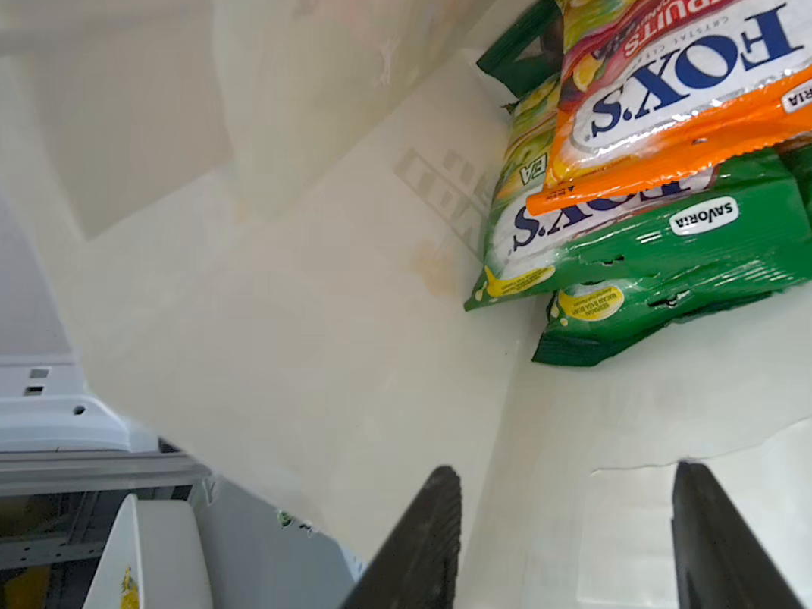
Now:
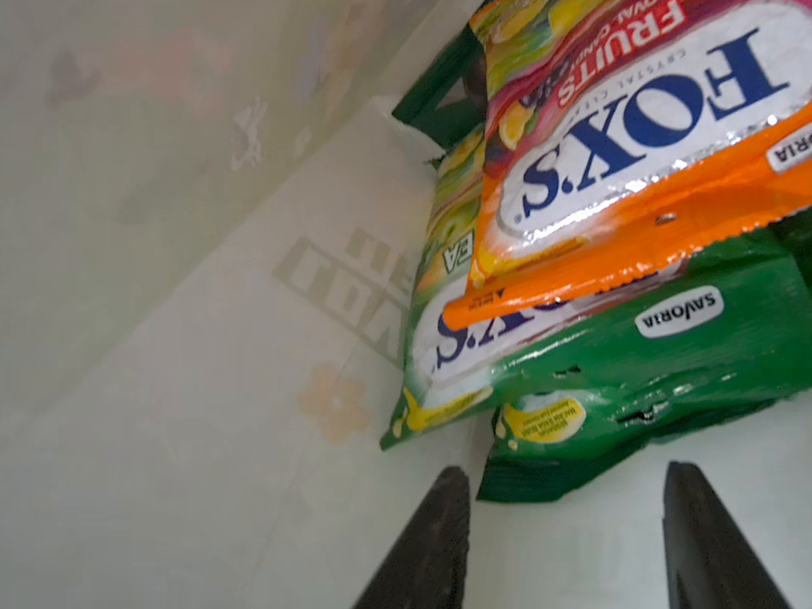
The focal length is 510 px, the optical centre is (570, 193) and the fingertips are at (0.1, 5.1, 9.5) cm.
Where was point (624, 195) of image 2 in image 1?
[671, 124]
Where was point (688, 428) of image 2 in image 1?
[703, 313]
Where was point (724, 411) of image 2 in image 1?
[732, 301]
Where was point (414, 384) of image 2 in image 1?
[493, 263]
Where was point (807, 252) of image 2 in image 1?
[807, 180]
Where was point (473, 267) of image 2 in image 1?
[548, 176]
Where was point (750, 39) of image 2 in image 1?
[778, 11]
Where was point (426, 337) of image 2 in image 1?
[505, 229]
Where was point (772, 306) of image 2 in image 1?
[776, 217]
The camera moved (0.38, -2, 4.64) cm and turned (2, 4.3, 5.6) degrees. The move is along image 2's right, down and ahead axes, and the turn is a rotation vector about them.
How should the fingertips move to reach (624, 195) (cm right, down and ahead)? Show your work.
Same point in image 1: (671, 124)
Lens distortion: small, but non-square pixels can throw off triangulation
Depth ≈ 13.4 cm
Right of the camera = (x - centre x) * depth / focal length = (624 - 570) * 13.4 / 510 = 1.4 cm
Down from the camera = (y - centre y) * depth / focal length = (195 - 193) * 13.4 / 510 = 0.1 cm
Offset = (right, down, depth) - fingertips = (1.4, 0.1, 13.4) - (0.1, 5.1, 9.5) = (1.3, -5.0, 3.9) cm
Between the fingers? no
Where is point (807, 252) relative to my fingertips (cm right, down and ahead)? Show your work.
Same point in image 1: (807, 180)
Lens distortion: small
Corrected for the turn = (807, 180) rotated by (-2, -4.3, -5.6) degrees = (760, 177)
Disparity in y = 177 - 252 = -75 px
Pixels from centre = 177 - 193 = -16 px
Depth = (focal length * move down - pixels from centre * move ahead) / disparity = (510 * (-2) - (-16) * 4.64) / (-75) = (-1020 - (-74.24)) / (-75) = -945.76 / (-75) = 12.6 cm
Right of the camera = (x - centre x) * depth / focal length = (807 - 570) * 12.6 / 510 = 5.9 cm
Down from the camera = (y - centre y) * depth / focal length = (252 - 193) * 12.6 / 510 = 1.5 cm
Offset = (right, down, depth) - fingertips = (5.9, 1.5, 12.6) - (0.1, 5.1, 9.5) = (5.8, -3.6, 3.1) cm
Between the fingers? no
